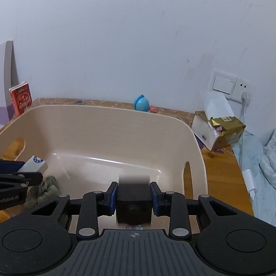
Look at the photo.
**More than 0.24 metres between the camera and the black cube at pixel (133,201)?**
No

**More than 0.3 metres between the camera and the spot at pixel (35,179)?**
No

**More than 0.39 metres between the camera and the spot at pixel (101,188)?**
No

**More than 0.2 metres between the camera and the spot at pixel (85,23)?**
Yes

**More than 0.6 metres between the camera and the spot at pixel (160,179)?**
No

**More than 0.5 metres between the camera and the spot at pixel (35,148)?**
No

